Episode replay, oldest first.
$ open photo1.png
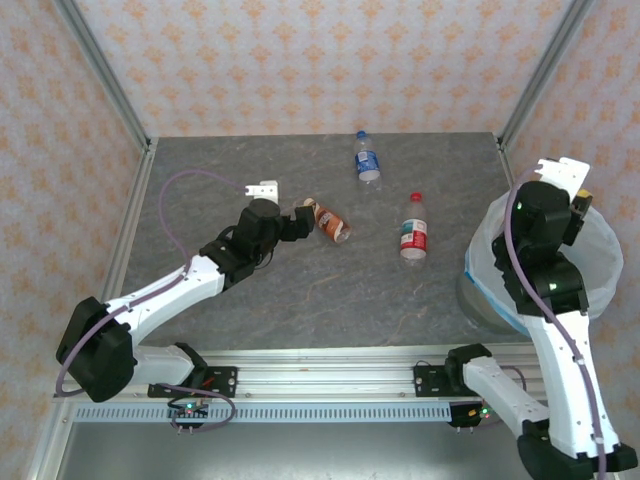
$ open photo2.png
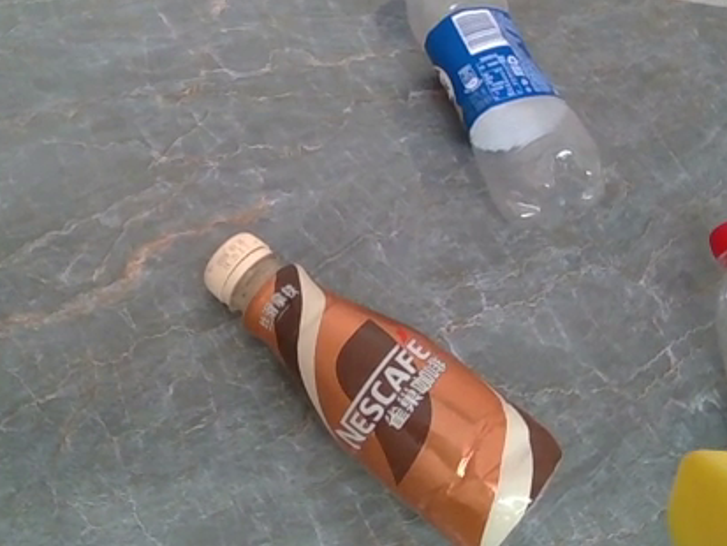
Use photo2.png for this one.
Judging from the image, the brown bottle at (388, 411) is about 6 in long.
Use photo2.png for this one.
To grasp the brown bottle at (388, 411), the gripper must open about 2 in.
